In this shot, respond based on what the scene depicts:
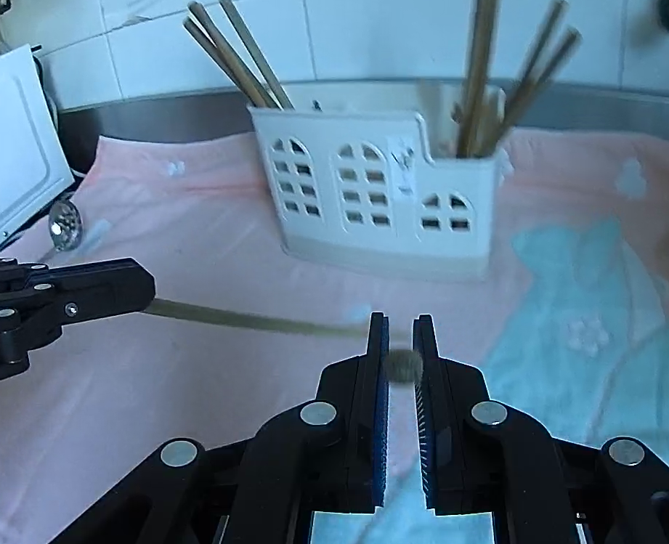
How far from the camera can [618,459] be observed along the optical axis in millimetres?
61

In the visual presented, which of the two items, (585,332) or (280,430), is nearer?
(280,430)

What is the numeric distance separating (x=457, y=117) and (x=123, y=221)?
1.330ft

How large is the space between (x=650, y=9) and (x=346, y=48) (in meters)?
0.319

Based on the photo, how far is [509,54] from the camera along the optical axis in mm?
375

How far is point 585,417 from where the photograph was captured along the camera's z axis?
0.234 metres

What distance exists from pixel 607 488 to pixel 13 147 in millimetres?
715

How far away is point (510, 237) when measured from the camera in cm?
38.2

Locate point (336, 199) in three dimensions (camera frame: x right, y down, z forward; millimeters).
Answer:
(1, -57, 349)

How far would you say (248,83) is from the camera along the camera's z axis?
0.312 meters

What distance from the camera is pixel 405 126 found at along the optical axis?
0.927ft

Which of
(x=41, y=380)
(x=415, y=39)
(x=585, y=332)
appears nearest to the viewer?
(x=585, y=332)

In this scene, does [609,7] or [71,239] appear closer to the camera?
[609,7]

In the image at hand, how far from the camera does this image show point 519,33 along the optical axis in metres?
0.357

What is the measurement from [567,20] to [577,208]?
0.614 ft

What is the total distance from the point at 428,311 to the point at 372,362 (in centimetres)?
24.1

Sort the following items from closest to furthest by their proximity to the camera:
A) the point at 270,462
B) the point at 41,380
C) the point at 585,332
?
the point at 270,462
the point at 585,332
the point at 41,380

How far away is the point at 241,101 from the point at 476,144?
316 millimetres

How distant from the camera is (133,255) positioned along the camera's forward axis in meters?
0.450

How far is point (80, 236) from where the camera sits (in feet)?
1.605

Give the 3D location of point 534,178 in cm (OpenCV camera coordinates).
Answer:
(19.9, -9.2, 40.8)

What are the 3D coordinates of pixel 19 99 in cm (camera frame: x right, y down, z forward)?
(-46.9, -22.6, 49.5)

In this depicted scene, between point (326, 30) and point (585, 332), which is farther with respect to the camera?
point (326, 30)
